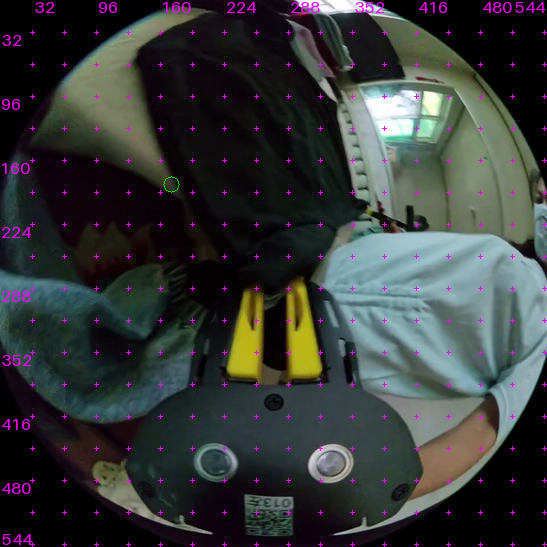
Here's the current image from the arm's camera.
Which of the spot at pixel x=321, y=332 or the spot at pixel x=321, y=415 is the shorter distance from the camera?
the spot at pixel x=321, y=415
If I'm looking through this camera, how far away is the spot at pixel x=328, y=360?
~6.5cm
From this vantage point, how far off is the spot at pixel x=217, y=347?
~6.9cm
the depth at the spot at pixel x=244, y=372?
~6.1cm
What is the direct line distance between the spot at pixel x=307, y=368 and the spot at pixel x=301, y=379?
~0.5cm
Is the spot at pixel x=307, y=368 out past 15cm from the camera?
no
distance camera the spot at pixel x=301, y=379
~6.0cm
